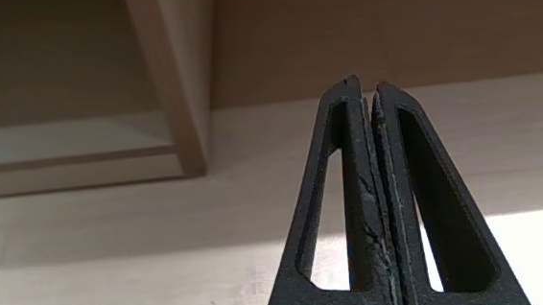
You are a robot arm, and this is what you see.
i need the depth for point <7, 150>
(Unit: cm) 91.9 centimetres
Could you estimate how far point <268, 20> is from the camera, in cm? 115.6 centimetres
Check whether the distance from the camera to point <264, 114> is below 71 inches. yes
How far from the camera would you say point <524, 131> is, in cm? 92.0 centimetres
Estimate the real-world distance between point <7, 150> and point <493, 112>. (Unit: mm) 730 millimetres
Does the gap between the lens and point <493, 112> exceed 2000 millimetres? no
